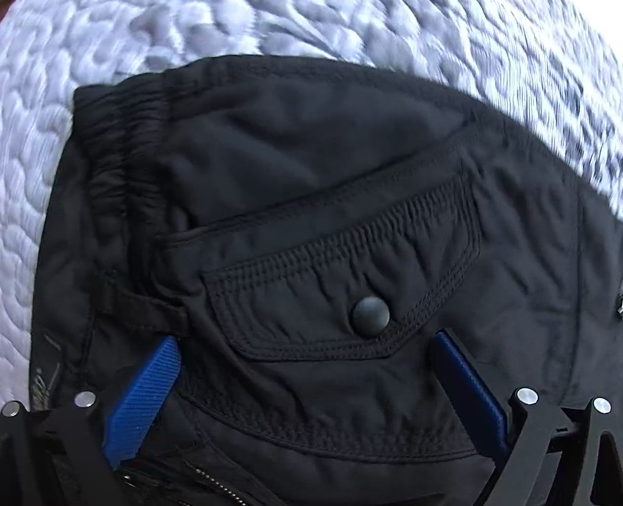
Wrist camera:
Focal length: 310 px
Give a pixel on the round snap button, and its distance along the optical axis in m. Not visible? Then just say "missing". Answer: (370,315), 0.117 m
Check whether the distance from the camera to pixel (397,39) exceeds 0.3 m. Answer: No.
